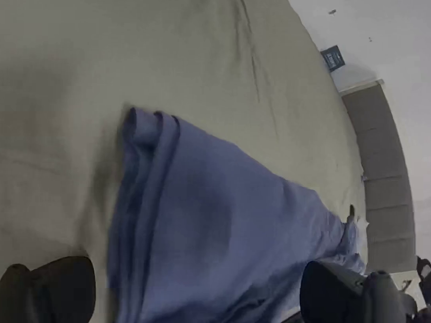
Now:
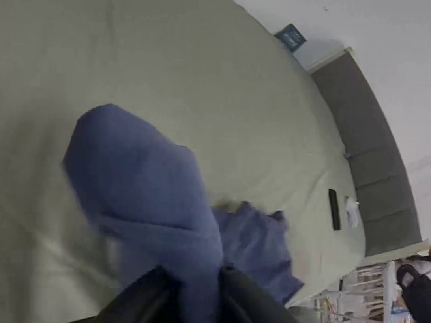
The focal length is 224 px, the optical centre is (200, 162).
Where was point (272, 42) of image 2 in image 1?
[319, 59]
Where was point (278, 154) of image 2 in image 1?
[324, 156]
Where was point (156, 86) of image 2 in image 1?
[259, 63]
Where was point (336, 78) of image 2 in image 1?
[365, 105]
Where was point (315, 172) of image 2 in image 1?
[344, 187]
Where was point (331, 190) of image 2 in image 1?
[352, 206]
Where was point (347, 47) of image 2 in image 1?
[379, 79]
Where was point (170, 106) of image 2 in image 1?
[268, 84]
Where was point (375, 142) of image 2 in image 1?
[391, 171]
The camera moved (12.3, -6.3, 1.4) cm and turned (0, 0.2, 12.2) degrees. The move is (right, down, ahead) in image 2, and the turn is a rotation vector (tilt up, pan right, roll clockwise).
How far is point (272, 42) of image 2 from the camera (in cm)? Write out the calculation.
Same point in image 1: (319, 59)
Lens distortion: too large to triangulate
Depth by eye ≈ 92.0 cm
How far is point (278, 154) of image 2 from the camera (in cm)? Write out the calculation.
Same point in image 1: (324, 156)
Lens distortion: too large to triangulate
Depth by eye ≈ 50.7 cm
